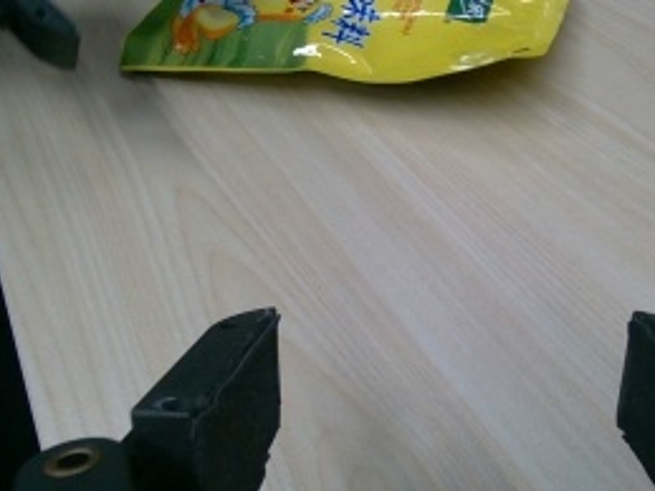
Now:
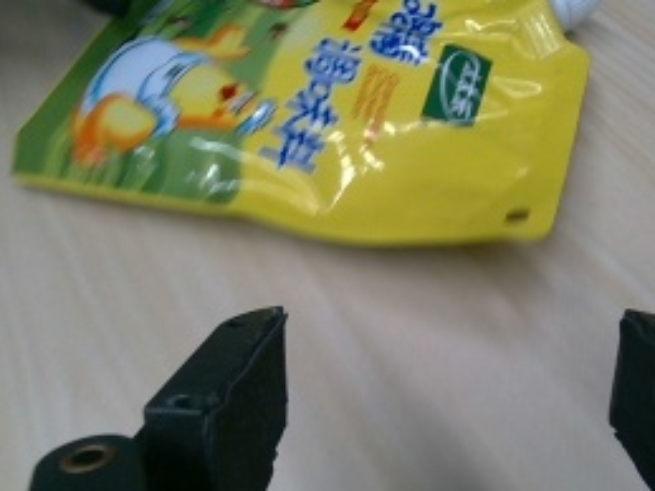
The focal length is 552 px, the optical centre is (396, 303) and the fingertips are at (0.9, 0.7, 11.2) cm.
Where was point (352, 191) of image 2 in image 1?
[393, 57]
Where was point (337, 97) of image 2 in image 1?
[379, 3]
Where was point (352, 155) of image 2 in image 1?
[393, 36]
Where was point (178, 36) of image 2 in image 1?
out of view
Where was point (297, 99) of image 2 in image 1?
[349, 4]
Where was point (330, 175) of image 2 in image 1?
[376, 49]
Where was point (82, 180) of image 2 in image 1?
[179, 63]
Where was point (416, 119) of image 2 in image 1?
[442, 11]
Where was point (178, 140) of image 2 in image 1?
[257, 29]
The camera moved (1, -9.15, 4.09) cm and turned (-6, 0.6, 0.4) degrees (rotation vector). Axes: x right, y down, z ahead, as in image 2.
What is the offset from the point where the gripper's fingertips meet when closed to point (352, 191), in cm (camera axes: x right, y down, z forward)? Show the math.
Match in image 1: (393, 57)
Lens distortion: small
Without the rotation = (393, 57) rotated by (6, -0.6, -0.4) degrees = (385, -16)
Disparity in y = -16 - 191 = -207 px
Pixels from centre = -16 - 303 = -319 px
Depth = (focal length * move down - pixels from centre * move ahead) / disparity = (552 * (-9.15) - (-319) * 4.09) / (-207) = (-5050.8 - (-1304.71)) / (-207) = -3746.09 / (-207) = 18.1 cm
Right of the camera = (x - centre x) * depth / focal length = (352 - 396) * 18.1 / 552 = -1.4 cm
Down from the camera = (y - centre y) * depth / focal length = (191 - 303) * 18.1 / 552 = -3.7 cm
Offset = (right, down, depth) - fingertips = (-1.4, -3.7, 18.1) - (0.9, 0.7, 11.2) = (-2.3, -4.4, 6.9) cm
Between the fingers? no
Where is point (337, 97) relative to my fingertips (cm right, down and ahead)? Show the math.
Match in image 1: (379, 3)
Lens distortion: small
Without the rotation = (379, 3) rotated by (6, -0.6, -0.4) degrees = (369, -77)
Disparity in y = -77 - 97 = -174 px
Pixels from centre = -77 - 303 = -380 px
Depth = (focal length * move down - pixels from centre * move ahead) / disparity = (552 * (-9.15) - (-380) * 4.09) / (-174) = (-5050.8 - (-1554.2)) / (-174) = -3496.6 / (-174) = 20.1 cm
Right of the camera = (x - centre x) * depth / focal length = (337 - 396) * 20.1 / 552 = -2.1 cm
Down from the camera = (y - centre y) * depth / focal length = (97 - 303) * 20.1 / 552 = -7.5 cm
Offset = (right, down, depth) - fingertips = (-2.1, -7.5, 20.1) - (0.9, 0.7, 11.2) = (-3.0, -8.2, 8.9) cm
Between the fingers? no
